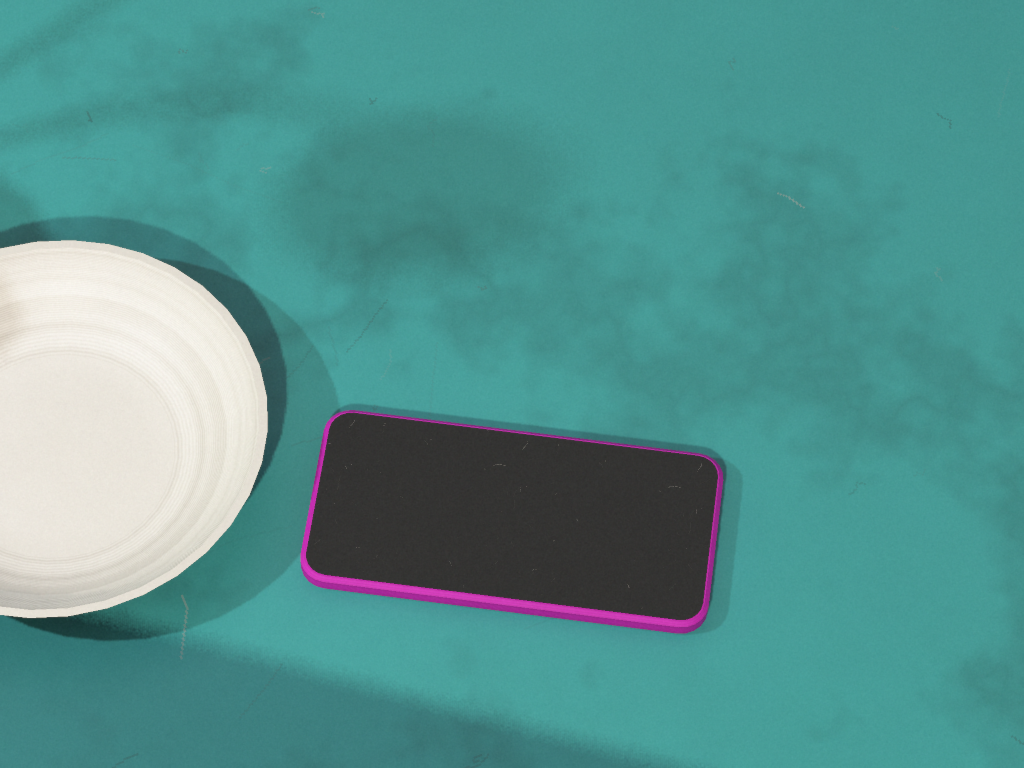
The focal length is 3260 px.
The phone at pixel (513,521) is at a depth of 1137 mm.
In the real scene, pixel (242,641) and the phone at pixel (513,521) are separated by 103 mm, point to point.
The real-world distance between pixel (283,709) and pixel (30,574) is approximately 100 mm.
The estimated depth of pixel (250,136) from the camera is 1225 mm.
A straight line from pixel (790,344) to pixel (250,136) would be 218 mm long.
